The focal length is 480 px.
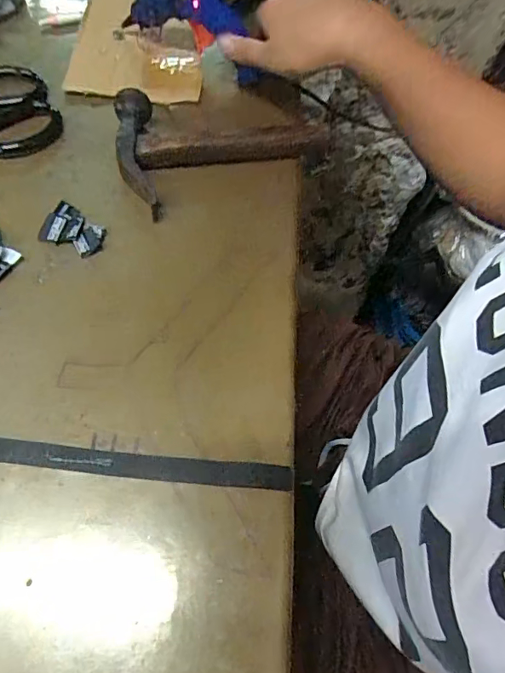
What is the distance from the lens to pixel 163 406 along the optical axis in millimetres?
328

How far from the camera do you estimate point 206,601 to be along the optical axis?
26.4 centimetres

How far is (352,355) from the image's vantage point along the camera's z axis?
1.677 feet

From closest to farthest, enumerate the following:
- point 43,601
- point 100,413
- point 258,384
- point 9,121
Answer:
point 43,601 < point 100,413 < point 258,384 < point 9,121

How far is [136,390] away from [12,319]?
0.110 meters

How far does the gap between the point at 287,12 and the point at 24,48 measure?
0.284 m

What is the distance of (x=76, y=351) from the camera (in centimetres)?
34.1

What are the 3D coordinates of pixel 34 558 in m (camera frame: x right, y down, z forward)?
(-0.134, 0.137, 0.262)

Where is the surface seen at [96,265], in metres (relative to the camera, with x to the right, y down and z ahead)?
(-0.127, -0.050, 0.385)

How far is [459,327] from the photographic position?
279 mm

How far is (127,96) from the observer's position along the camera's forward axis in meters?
0.442

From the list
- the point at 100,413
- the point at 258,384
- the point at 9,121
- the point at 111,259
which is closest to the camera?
the point at 100,413

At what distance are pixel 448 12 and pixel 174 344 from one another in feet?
1.465

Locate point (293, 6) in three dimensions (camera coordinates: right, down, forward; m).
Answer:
(0.027, -0.246, 0.422)

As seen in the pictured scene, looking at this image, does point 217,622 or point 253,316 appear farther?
point 253,316

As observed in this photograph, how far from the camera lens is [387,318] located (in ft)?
2.908

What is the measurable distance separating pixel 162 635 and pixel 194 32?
20.73 inches

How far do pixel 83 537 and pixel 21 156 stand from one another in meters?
0.338

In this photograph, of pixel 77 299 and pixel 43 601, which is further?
pixel 77 299

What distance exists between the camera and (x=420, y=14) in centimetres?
55.3

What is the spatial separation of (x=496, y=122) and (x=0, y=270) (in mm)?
416

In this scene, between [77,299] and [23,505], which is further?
[77,299]

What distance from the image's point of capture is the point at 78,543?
27.0 cm
